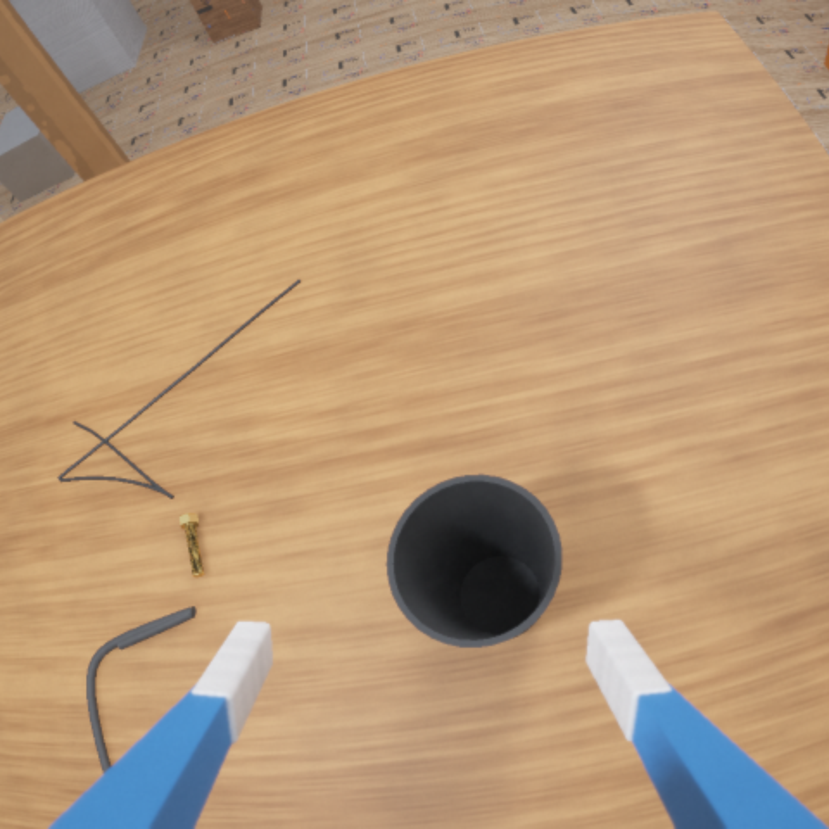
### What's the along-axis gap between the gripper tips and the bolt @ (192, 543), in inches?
About 10.3 in

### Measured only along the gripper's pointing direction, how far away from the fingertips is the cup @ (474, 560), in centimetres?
About 21.5 cm

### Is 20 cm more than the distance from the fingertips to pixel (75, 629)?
No

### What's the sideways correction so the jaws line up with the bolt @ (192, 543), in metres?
Left by 0.150 m

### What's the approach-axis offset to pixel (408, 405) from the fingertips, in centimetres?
About 28.5 cm

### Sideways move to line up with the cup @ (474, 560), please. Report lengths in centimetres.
Right by 2.8 cm

